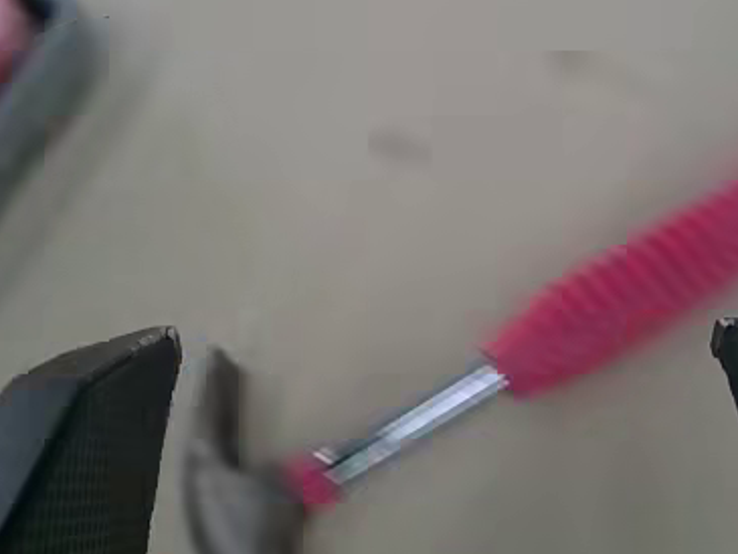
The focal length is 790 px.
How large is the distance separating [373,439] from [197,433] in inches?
1.61

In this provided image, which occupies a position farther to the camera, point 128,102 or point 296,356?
point 128,102

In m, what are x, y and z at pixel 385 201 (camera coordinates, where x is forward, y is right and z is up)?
(0.199, 0.004, 0.019)

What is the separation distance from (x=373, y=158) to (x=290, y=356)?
55mm

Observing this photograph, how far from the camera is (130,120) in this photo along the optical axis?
0.742 feet

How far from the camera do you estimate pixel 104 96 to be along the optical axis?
0.758 feet

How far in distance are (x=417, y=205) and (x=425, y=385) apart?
4.5 cm

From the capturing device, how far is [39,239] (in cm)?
21.7

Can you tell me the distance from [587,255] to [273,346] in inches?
2.95

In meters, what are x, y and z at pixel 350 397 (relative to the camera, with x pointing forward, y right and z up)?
(0.180, -0.004, -0.027)

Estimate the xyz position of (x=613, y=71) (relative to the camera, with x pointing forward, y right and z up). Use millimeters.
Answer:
(199, 60, 51)

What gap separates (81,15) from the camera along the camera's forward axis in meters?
0.24

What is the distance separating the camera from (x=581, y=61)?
0.20 m

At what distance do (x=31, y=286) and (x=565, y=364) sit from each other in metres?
0.14

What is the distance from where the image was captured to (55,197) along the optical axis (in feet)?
0.72

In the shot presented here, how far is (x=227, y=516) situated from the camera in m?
0.17

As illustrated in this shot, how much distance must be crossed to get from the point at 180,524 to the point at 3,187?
0.369 feet

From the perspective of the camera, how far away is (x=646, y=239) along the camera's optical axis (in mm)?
176

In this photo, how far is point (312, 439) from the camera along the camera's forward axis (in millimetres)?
178
